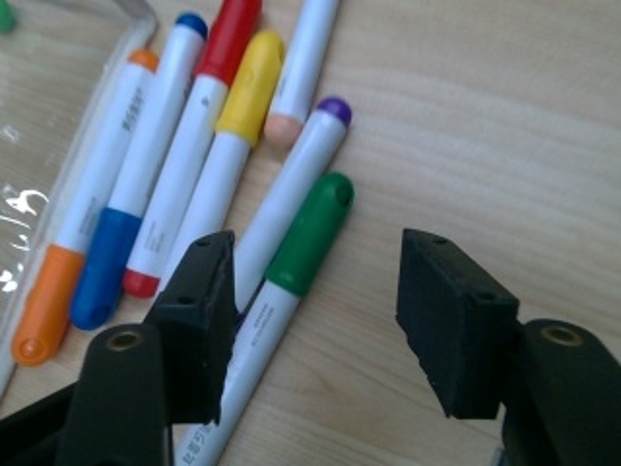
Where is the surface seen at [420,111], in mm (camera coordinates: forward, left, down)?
(173, -44, -49)

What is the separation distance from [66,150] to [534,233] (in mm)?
196

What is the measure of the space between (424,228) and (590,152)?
0.069 meters

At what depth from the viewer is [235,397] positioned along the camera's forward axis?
14.6 cm

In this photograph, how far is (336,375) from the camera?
15.7 centimetres

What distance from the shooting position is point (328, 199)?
0.508ft

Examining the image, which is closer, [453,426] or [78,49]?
[453,426]

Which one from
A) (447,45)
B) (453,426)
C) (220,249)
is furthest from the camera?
(447,45)

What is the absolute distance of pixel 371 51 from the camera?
0.587 feet

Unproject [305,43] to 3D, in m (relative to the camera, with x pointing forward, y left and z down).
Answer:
(0.168, 0.002, -0.075)

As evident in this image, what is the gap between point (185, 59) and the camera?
0.171m

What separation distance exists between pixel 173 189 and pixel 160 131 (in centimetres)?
2.6

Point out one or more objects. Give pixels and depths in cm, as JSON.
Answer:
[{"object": "green-capped marker", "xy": [311, 233], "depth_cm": 15.3}, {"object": "purple-capped marker", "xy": [299, 169], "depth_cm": 15.9}, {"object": "yellow-capped marker", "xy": [247, 88], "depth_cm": 16.4}]

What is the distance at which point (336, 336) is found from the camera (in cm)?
16.0

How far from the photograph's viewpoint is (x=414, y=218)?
16.6cm

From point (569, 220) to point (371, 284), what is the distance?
0.077 m

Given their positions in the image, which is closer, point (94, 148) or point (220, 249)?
point (220, 249)

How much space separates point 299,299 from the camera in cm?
15.3
